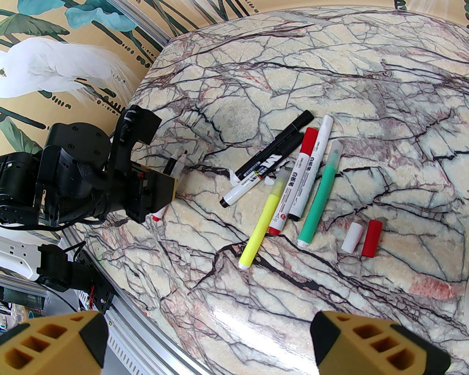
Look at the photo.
Q1. Which direction, left or right, in the camera's frame, would you tell someone to slide the gripper so it sits level with the black marker at column 273, row 147 side to side?
A1. Right.

Q2. Treating the picture as a map oriented with south at the top, which is further south: the red cap at column 310, row 139 or the green pen at column 322, row 197?
A2. The red cap.

Q3. Scanning the gripper right-to-left across the camera view, does it line up with the black marker at column 273, row 147 before or after crossing where it is now?
A3. Before.

Q4. A horizontal line sweeps down the photo from the top edge. Which of the red cap at column 310, row 139 or the yellow highlighter at column 261, row 223 does it touch first?
A4. The red cap.

